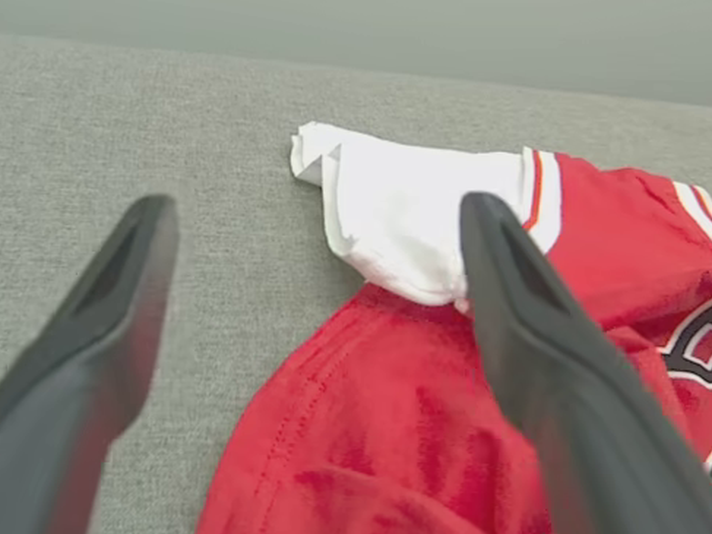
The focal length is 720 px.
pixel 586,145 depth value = 41.6 cm.
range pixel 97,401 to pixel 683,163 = 42.3 cm.
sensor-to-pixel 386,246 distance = 25.3 cm.
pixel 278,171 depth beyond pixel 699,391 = 5.7 cm.
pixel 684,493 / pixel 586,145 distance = 37.4 cm.
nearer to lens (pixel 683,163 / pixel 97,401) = Pixel 97,401.
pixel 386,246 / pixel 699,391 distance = 11.9 cm.
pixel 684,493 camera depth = 6.8 cm.
